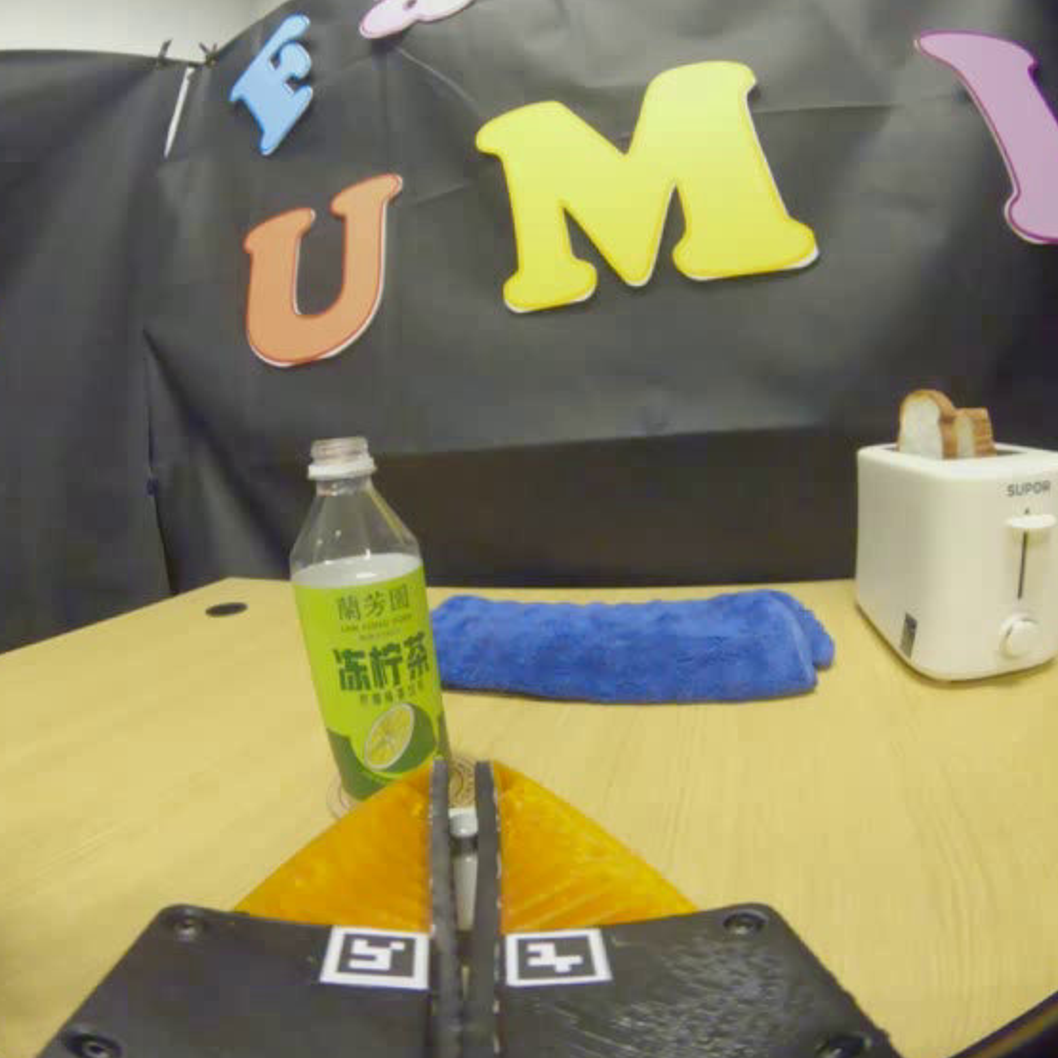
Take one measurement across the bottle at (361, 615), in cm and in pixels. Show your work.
True size ≈ 6.1 cm
Edges: (301, 627), (425, 604)
Size in pixels = √((425 - 301)² + (627 - 604)²) = 126 px
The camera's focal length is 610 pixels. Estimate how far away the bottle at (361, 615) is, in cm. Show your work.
Depth = focal length × true size / size in pixels = 610 × 6.1 / 126 = 29.5 cm
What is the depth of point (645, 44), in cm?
54.3
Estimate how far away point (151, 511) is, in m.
1.115
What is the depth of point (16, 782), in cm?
30.2
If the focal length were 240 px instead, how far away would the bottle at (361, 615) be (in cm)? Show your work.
Depth = focal length × true size / size in pixels = 240 × 6.1 / 126 = 11.6 cm
